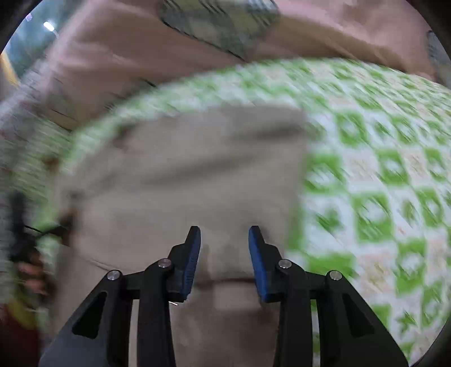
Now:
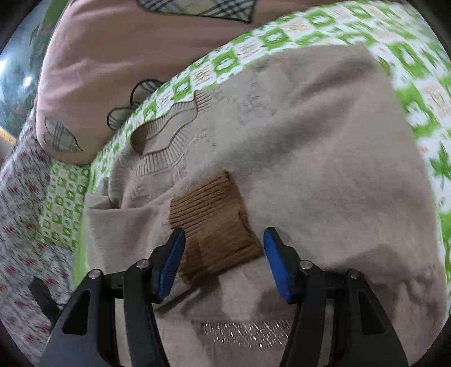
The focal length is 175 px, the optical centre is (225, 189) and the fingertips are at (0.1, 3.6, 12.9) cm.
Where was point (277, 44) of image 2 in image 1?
[251, 88]
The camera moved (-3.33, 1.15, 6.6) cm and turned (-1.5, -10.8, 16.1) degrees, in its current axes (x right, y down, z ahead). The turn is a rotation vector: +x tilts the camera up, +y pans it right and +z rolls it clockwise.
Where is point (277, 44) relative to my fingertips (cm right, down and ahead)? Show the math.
Match in image 1: (251, 88)
Lens distortion: too large to triangulate
Depth by eye ≈ 15.5 cm
Right of the camera ≈ 6.6 cm
Down from the camera ≈ -18.2 cm
From the fingertips = (right, down, depth) - fingertips = (6.6, -18.2, 15.5) - (0.1, 3.6, 12.9) = (6.5, -21.8, 2.6) cm
Between the fingers? no
